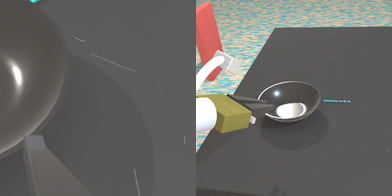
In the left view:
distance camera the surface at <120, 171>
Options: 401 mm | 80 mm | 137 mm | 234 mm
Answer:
234 mm
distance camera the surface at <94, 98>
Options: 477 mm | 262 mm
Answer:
262 mm
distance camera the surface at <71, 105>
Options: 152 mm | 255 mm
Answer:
255 mm
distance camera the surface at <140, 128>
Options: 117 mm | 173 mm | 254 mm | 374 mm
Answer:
254 mm
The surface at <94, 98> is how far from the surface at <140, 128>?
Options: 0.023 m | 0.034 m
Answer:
0.034 m
